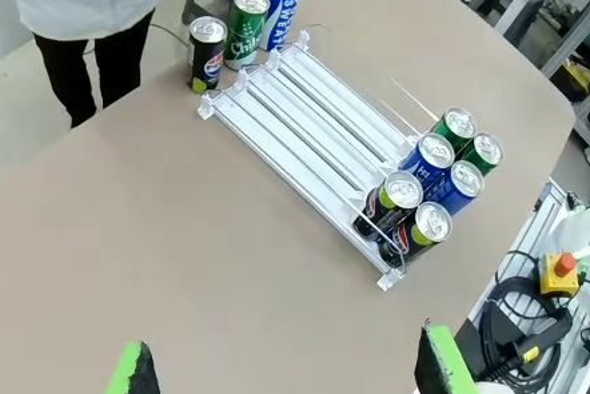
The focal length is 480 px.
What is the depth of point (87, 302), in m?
0.577
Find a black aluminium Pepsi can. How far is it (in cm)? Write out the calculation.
Location: (206, 46)
Opposite edges: (188, 53), (223, 55)
Size in the image = √((223 - 188)² + (55 - 53)²) = 35 px
Physical size ≈ 5.0 cm
Depth = focal length · physical size / size in the image = 480 · 5.0 / 35 = 68.6 cm
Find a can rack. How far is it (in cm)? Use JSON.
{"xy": [327, 142], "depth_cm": 73.1}
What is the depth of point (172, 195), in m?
0.655
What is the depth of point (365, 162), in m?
0.730
